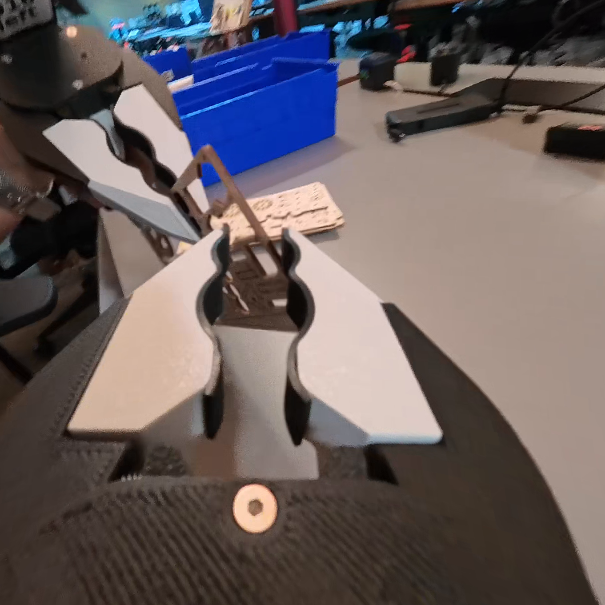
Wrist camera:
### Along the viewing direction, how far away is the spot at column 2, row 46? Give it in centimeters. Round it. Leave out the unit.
16

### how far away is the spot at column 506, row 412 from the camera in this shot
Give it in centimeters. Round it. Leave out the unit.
22

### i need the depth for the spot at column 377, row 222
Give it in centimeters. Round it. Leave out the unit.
36

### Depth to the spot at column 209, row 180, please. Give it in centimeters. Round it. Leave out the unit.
48

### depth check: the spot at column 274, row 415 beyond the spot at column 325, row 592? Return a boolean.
True

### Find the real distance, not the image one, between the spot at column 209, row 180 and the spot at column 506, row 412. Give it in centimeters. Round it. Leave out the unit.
43

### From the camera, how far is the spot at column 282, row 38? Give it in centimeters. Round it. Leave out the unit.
86

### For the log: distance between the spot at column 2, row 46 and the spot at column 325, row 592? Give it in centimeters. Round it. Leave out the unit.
27

